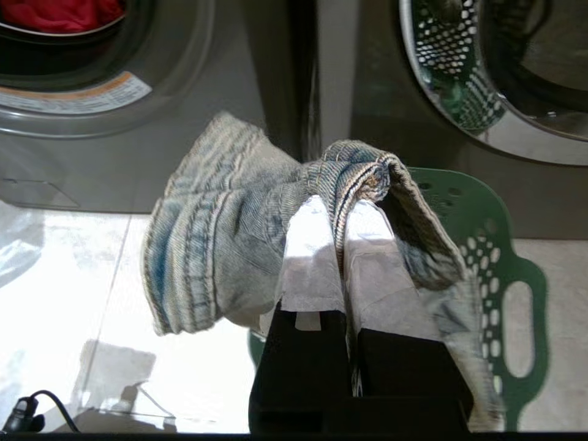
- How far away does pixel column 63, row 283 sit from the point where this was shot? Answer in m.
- about 0.795 m
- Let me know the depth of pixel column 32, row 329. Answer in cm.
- about 76.2 cm
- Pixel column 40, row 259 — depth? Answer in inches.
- about 32.3 in
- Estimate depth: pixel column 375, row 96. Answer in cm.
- about 45.7 cm
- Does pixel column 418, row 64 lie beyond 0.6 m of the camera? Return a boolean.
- false
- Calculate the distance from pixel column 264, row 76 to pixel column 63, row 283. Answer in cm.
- about 61.2 cm
